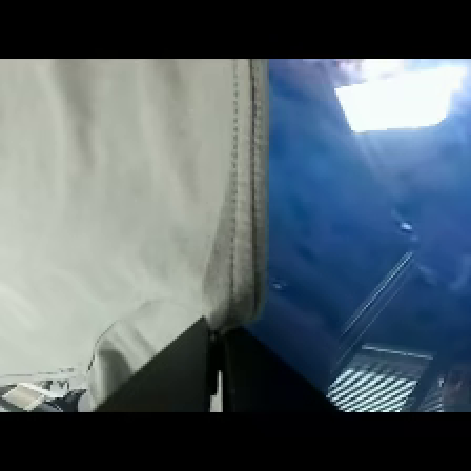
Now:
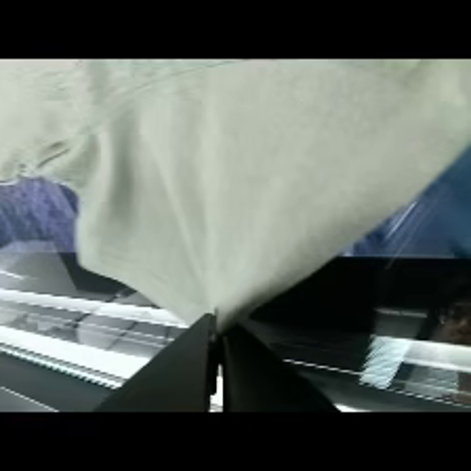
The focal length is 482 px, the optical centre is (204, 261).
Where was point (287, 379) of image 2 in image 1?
on the gripper
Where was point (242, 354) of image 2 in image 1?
on the gripper
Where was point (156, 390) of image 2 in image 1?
on the gripper
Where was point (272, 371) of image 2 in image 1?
on the gripper
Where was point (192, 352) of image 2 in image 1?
on the gripper
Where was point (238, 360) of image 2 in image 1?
on the gripper
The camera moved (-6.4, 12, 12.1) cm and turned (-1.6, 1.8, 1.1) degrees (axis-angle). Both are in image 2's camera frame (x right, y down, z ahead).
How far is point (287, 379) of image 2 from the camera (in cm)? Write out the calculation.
Same point in image 1: it moves with the camera, so can't triangulate
Depth ~ 11.3 cm
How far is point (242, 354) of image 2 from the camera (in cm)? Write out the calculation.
Same point in image 1: it moves with the camera, so can't triangulate
Depth ~ 12.7 cm
